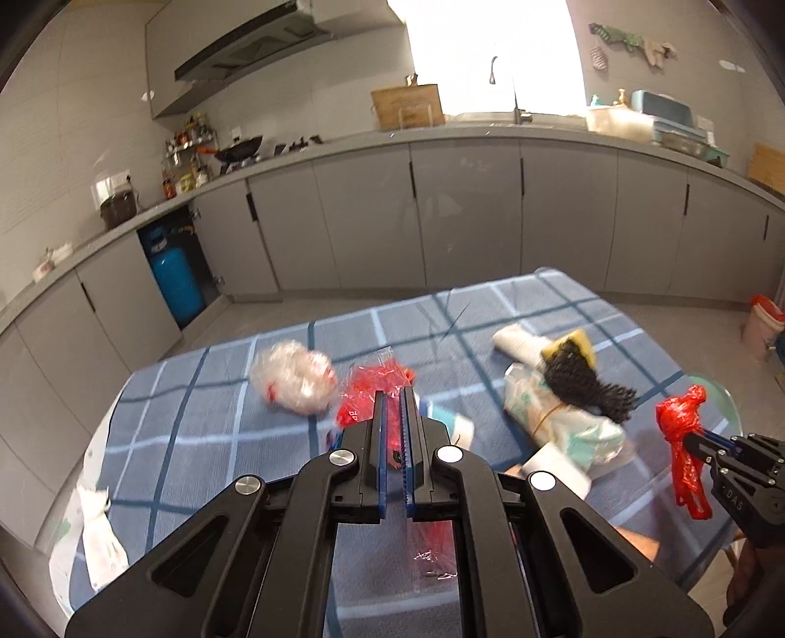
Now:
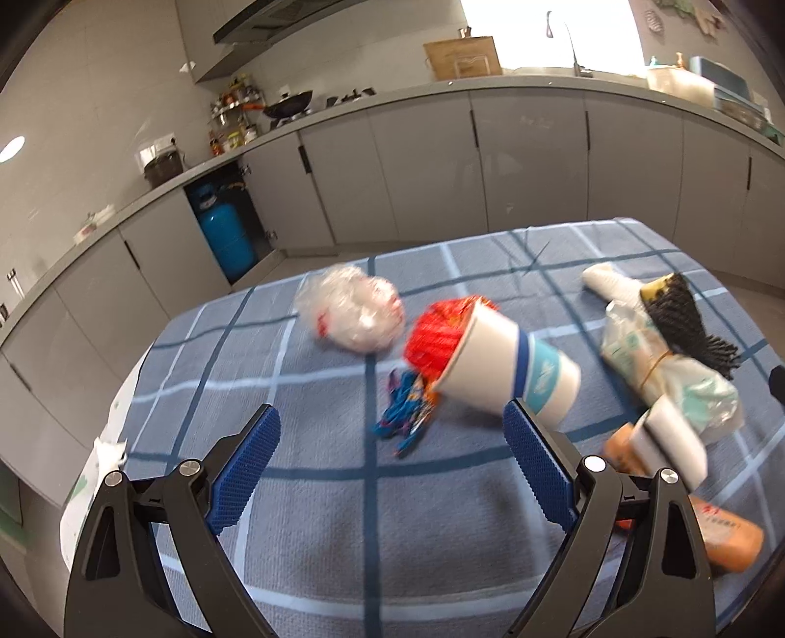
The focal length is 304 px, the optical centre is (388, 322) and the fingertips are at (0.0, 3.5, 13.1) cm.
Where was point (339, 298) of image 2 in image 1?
[284, 372]
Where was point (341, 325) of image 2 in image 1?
[286, 393]
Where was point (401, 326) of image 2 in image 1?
[336, 392]
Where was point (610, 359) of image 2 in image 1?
[511, 412]
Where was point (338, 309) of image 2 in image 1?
[284, 381]
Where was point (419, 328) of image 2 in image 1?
[347, 395]
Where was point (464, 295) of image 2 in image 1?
[388, 361]
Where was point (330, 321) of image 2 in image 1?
[277, 390]
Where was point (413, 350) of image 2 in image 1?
[343, 414]
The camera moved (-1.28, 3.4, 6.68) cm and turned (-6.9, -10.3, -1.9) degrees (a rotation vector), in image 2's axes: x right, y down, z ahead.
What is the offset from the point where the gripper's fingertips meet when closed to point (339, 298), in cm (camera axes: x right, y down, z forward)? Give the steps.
Same point in image 1: (284, 372)
Lens distortion: too large to triangulate
Depth by eye ≈ 27.9 cm
Right of the camera = (x − centre x) × depth / focal length = (339 − 388) × 27.9 / 304 = -4.5 cm
Down from the camera = (y − centre y) × depth / focal length = (298 − 322) × 27.9 / 304 = -2.2 cm
Offset = (right, down, depth) − fingertips = (-4.5, -2.2, 27.9) − (0.0, 3.5, 13.1) = (-4.5, -5.7, 14.8) cm
Would the fingertips close on that exact spot? no
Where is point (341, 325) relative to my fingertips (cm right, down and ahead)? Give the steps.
Same point in image 1: (286, 393)
Lens distortion: too large to triangulate
Depth by eye ≈ 27.5 cm
Right of the camera ≈ -4.4 cm
Down from the camera ≈ 0.3 cm
Offset = (right, down, depth) − fingertips = (-4.4, 0.3, 27.5) − (0.0, 3.5, 13.1) = (-4.4, -3.2, 14.4) cm
Would the fingertips close on that exact spot? no
